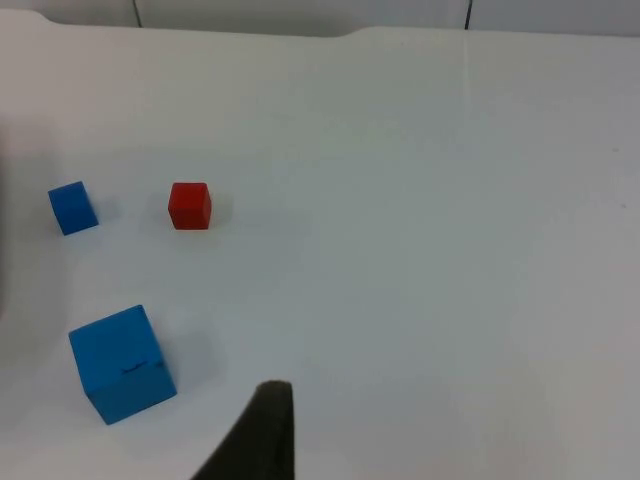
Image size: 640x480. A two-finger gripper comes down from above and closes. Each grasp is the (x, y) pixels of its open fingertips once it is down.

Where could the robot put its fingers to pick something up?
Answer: [[162, 212], [222, 212]]

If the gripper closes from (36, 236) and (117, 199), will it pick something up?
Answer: Yes

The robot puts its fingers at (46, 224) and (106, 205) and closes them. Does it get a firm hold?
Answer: Yes

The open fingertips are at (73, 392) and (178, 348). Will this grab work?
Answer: Yes

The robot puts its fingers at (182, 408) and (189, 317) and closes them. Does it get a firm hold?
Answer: No

